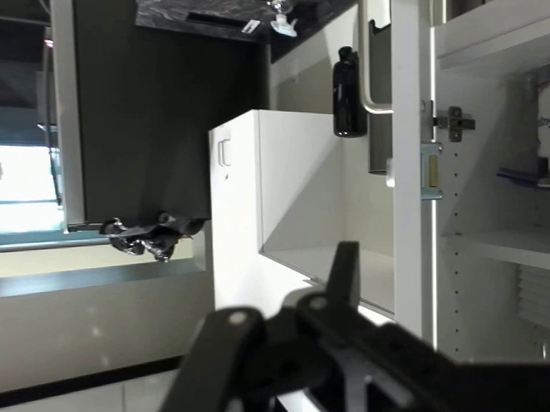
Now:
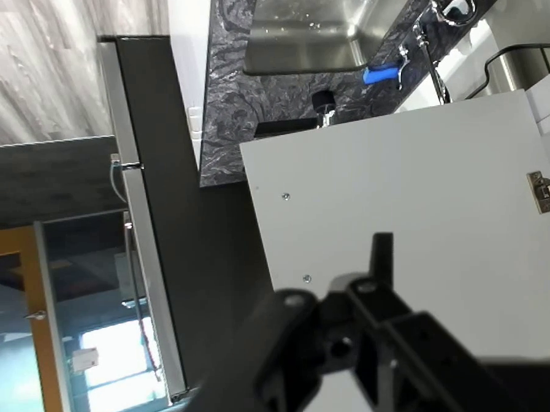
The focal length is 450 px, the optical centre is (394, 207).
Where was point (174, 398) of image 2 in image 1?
[71, 228]
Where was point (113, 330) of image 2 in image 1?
[25, 152]
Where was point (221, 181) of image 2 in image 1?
[160, 26]
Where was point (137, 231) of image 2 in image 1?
[56, 52]
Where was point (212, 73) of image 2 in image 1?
out of view
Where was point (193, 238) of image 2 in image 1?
[119, 77]
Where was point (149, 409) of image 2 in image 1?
[52, 237]
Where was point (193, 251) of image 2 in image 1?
[116, 91]
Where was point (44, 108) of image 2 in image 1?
out of view
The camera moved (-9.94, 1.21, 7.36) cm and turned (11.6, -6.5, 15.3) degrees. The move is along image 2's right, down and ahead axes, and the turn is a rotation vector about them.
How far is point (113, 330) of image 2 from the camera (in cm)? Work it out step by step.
In image 1: (25, 152)
Lens distortion: small
With the camera's turn undone = (25, 152) rotated by (-11.6, 6.5, -15.3) degrees = (108, 330)
Shift in x = 108 - 113 = -5 px, too small to triangulate
Depth ~ 434.8 cm
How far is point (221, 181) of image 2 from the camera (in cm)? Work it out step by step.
In image 1: (160, 26)
Lens distortion: small
With the camera's turn undone = (160, 26) rotated by (-11.6, 6.5, -15.3) degrees = (206, 185)
Shift in x = 206 - 221 = -15 px
Pixels from centre = 206 - 394 = -188 px
Depth = (focal length * move right - pixels from centre * move ahead) / shift = (450 * (-9.94) - (-188) * 7.36) / (-15) = (-4473 - (-1383.68)) / (-15) = -3089.32 / (-15) = 206.0 cm
